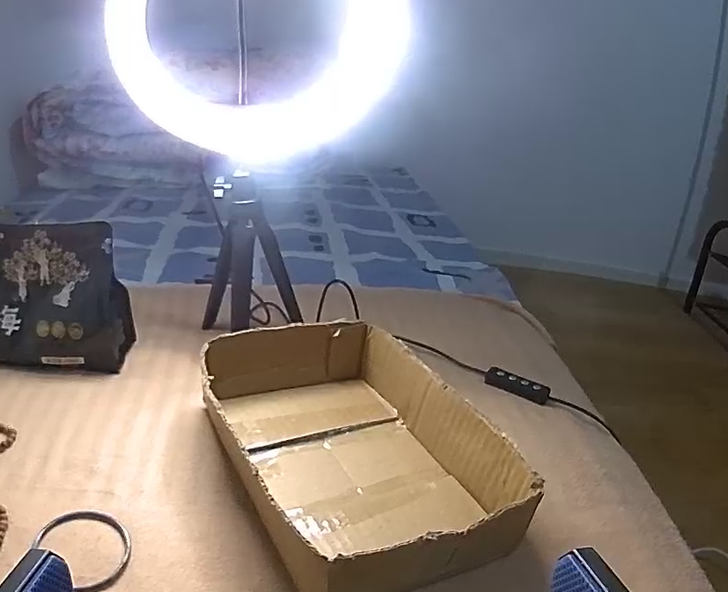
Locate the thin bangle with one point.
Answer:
[88,550]

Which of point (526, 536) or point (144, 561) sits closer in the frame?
point (144, 561)

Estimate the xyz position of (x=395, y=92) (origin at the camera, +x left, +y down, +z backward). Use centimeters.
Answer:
(-10.7, -64.0, -170.7)

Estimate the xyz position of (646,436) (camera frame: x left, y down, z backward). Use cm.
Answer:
(-63.3, 28.6, -112.5)

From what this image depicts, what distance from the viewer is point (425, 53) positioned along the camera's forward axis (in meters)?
1.666

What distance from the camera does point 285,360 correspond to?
1.686ft

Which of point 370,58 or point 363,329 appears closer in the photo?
point 370,58

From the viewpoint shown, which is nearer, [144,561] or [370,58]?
[144,561]

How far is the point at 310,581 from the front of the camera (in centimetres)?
29.0

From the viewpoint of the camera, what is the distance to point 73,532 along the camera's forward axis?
1.073ft

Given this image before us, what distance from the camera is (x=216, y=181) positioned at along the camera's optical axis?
1.715 ft

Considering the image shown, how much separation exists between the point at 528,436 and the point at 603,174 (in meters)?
1.660

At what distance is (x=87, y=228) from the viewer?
479 millimetres

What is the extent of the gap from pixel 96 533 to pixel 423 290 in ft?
1.834

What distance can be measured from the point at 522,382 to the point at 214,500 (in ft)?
1.108

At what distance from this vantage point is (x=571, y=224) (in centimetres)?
196.3

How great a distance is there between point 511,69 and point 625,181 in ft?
1.936

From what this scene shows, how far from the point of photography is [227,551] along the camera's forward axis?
1.109 feet
